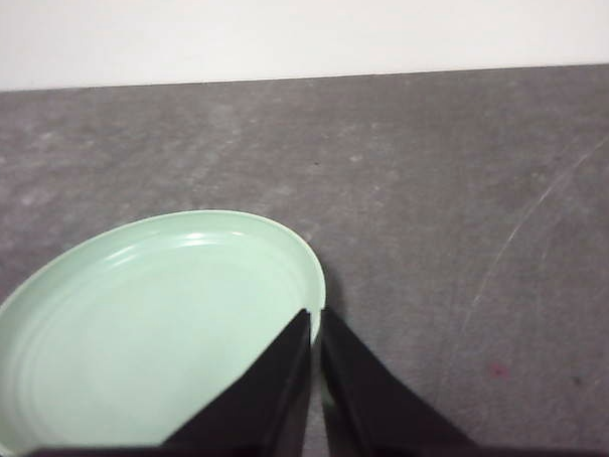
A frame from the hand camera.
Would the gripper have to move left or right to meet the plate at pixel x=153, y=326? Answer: left
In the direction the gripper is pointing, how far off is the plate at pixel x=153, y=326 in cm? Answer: 13.8 cm
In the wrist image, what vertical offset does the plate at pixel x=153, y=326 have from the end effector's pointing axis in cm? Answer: down 9.8 cm
